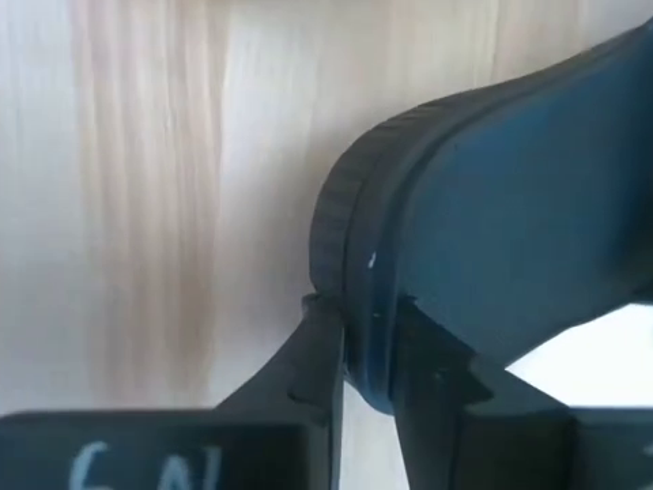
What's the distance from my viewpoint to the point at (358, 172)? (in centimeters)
Approximately 10.2 cm

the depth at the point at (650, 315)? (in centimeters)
Approximately 20.5 cm

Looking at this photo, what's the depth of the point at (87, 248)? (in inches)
Approximately 3.8 in

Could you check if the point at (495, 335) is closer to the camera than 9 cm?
No

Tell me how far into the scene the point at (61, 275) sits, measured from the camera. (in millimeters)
Approximately 94 mm

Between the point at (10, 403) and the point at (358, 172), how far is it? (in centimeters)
Approximately 8.9 cm

